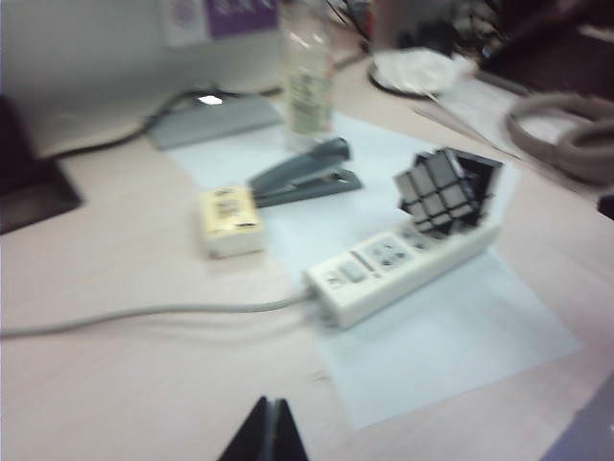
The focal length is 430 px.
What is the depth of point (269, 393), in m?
0.326
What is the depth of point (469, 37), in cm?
91.4
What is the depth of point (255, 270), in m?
0.416
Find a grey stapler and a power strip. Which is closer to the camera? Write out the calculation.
Grey stapler: pixel (312, 175), depth ≈ 48.5 cm
Power strip: pixel (357, 282), depth ≈ 36.3 cm
Compare the depths: 36.3 < 48.5
Answer: power strip
